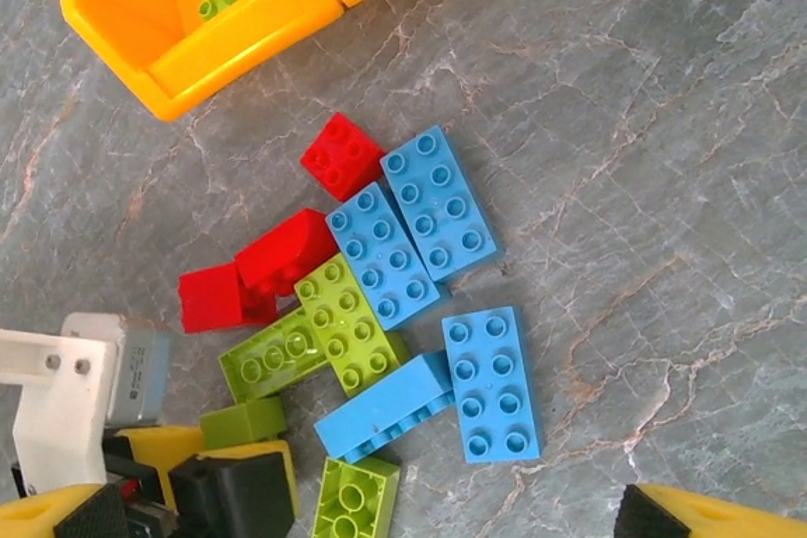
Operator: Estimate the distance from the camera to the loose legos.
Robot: It's 10 inches away.
